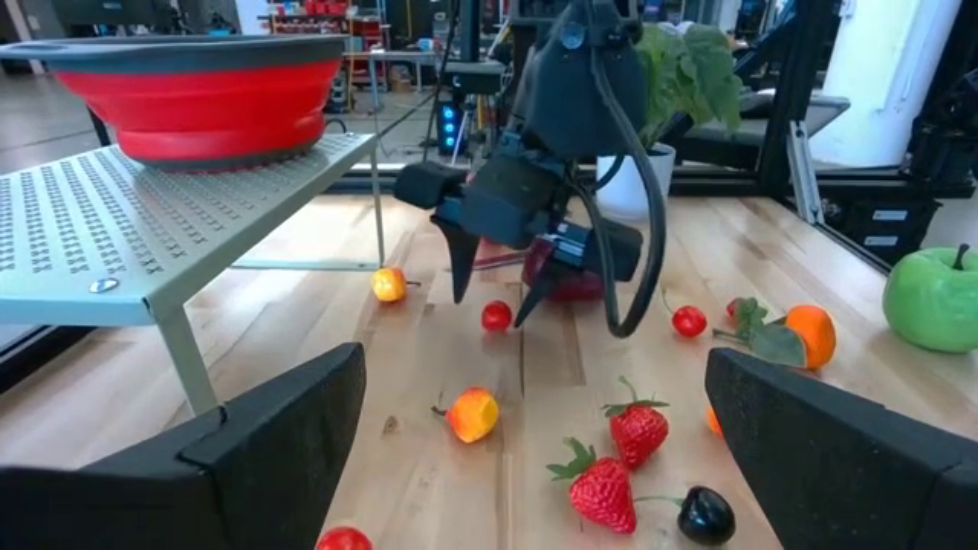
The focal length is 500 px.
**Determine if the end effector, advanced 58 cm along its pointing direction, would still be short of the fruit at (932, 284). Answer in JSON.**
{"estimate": false}

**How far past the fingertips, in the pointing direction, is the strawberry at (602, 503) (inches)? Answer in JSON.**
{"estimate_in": 3.5}

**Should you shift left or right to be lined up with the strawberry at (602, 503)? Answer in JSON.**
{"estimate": "right"}

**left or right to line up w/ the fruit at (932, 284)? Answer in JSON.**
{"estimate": "right"}

